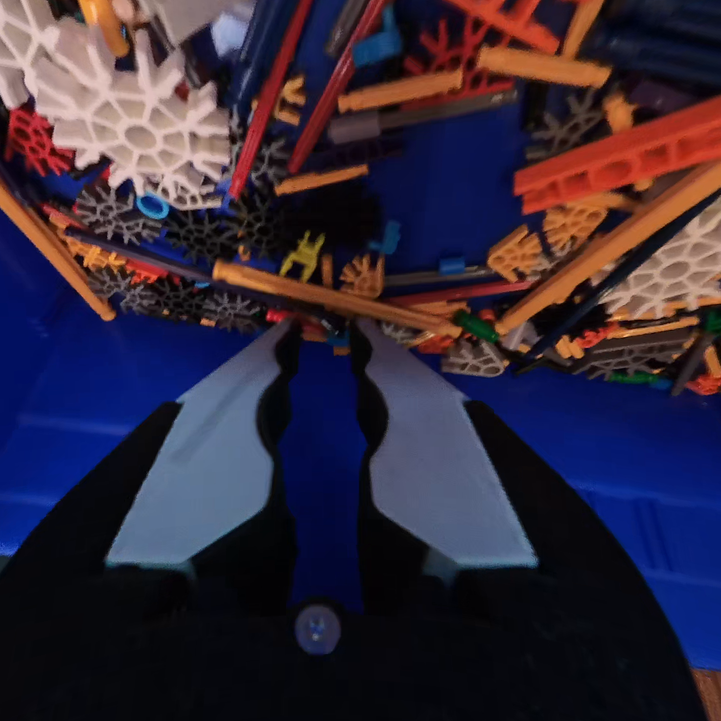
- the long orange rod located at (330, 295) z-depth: 13.1 cm
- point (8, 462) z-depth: 12.5 cm
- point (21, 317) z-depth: 12.5 cm
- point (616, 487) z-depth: 15.9 cm
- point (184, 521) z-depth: 6.6 cm
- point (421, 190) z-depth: 10.9 cm
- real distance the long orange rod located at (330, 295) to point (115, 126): 7.0 cm
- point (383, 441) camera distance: 8.5 cm
